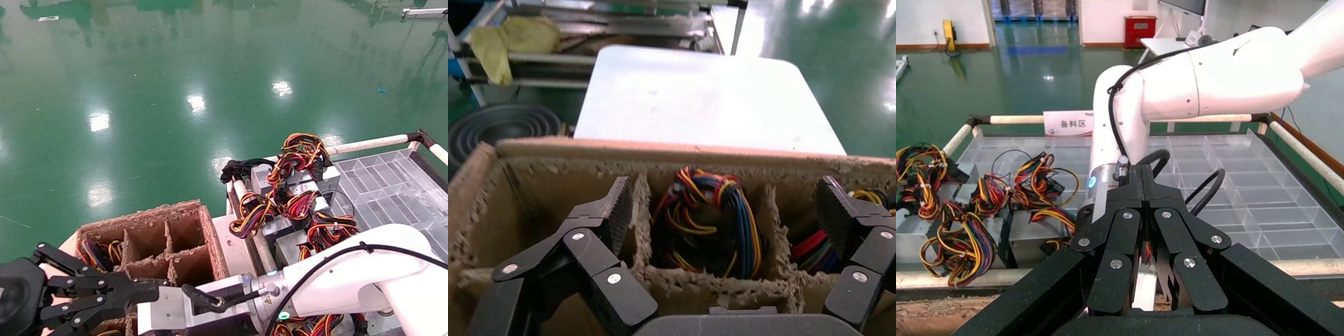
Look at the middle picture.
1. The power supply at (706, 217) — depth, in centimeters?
23.1 cm
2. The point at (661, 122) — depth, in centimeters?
68.2 cm
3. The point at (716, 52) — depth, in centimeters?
145.9 cm
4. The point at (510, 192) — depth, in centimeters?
22.6 cm
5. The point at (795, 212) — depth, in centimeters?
25.6 cm
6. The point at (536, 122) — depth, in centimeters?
92.7 cm
